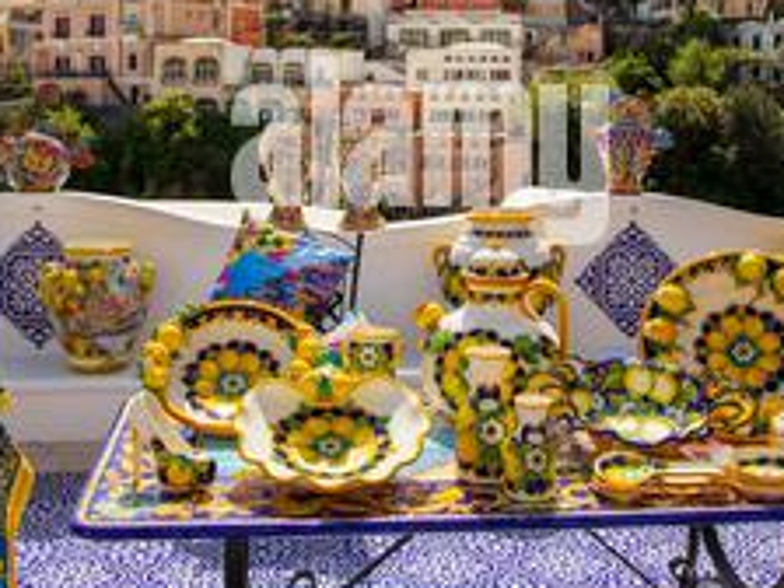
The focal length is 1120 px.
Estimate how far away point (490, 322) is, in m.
2.100
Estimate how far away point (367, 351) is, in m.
2.146
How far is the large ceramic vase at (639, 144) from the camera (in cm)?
416.0
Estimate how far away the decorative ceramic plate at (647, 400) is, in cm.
215.0
